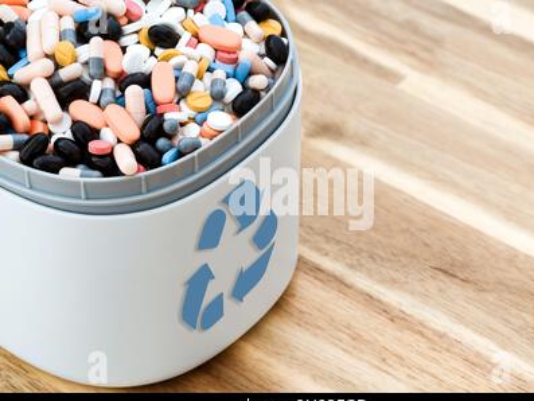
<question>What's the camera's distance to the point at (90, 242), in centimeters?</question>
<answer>62.7 centimeters.</answer>
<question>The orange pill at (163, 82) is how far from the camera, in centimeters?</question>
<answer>64.3 centimeters.</answer>
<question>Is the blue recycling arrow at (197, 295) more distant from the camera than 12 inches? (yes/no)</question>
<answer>Yes.</answer>
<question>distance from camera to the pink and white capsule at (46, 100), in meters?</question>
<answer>0.632 meters.</answer>
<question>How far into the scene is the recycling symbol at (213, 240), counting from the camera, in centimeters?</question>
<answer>65.2 centimeters.</answer>
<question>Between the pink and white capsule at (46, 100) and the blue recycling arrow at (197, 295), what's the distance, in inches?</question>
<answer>3.9 inches.</answer>
